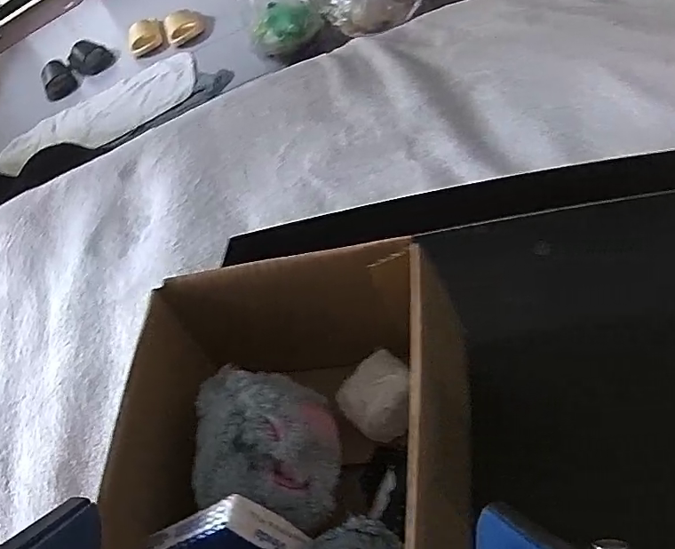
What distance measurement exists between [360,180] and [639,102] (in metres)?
0.224

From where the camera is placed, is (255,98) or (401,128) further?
(255,98)

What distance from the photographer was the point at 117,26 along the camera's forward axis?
6.983ft

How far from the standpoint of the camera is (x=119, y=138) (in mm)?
1571

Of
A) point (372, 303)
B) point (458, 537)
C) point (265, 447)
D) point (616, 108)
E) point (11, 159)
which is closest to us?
point (458, 537)

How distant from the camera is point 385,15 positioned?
137.8cm

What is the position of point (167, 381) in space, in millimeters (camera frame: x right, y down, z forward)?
(-90, 56, 339)

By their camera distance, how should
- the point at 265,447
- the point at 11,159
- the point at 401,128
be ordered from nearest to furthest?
the point at 265,447, the point at 401,128, the point at 11,159

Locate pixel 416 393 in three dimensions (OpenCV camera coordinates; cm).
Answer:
(3.1, 4.6, 25.6)

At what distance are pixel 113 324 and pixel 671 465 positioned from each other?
410mm

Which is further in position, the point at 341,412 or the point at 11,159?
the point at 11,159

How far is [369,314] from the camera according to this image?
0.347 metres

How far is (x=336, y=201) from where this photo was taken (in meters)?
0.501

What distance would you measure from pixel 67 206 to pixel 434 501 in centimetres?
53.7

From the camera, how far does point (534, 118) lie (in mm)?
479

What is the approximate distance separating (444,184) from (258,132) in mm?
204

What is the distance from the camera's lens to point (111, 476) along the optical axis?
281 mm

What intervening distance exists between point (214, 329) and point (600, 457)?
0.718 feet

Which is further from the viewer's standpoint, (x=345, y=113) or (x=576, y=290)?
(x=345, y=113)

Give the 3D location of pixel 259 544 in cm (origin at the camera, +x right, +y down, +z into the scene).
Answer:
(-3.1, 11.1, 25.6)

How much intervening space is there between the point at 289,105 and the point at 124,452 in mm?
395

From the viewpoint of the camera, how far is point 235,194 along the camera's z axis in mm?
551

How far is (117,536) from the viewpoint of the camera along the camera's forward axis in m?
0.272
